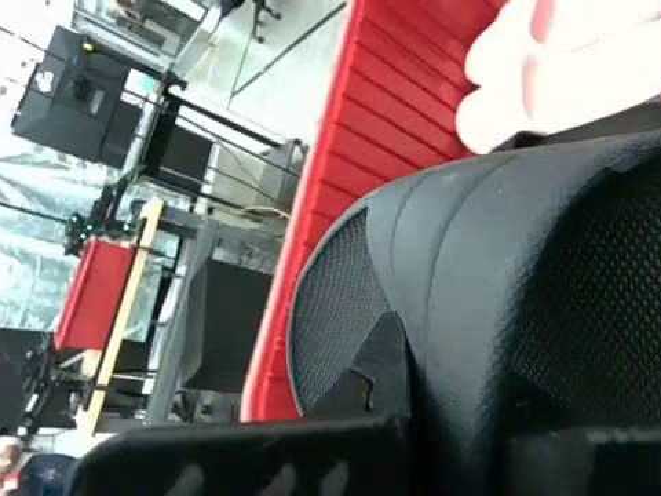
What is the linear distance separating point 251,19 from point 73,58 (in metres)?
3.26

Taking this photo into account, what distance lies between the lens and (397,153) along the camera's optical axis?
491 mm

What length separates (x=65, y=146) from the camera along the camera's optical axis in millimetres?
2536

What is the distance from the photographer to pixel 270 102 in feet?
13.11

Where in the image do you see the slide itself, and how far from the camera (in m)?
[485,343], 0.064 m

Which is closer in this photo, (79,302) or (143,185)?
(79,302)

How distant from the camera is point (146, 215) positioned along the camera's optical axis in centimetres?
252.0

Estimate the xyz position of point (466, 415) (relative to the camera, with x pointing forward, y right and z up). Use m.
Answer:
(0.064, 0.020, -0.025)

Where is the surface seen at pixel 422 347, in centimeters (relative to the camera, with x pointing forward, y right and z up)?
(8.1, 1.7, -1.8)

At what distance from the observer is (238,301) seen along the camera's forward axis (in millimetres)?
2284

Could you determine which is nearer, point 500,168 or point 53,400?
point 500,168

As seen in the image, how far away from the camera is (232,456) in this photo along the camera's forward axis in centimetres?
3.6

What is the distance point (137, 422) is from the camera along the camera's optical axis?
244.9cm

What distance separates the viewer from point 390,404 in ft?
0.21

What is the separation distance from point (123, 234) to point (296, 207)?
251.3 centimetres

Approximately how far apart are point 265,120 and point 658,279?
160.00 inches

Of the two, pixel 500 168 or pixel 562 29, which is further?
pixel 562 29

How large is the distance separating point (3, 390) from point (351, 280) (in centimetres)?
409.6
